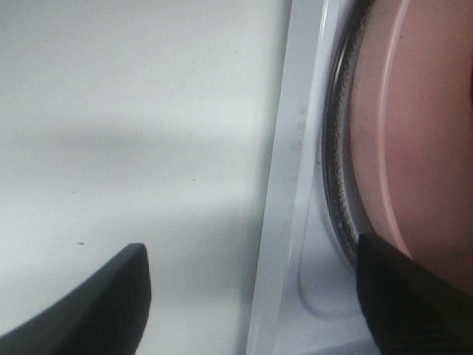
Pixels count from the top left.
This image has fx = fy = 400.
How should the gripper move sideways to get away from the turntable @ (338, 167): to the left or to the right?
left
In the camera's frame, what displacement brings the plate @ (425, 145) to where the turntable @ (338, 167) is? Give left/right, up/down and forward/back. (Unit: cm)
left 4.8 cm; down 1.1 cm; back 1.9 cm
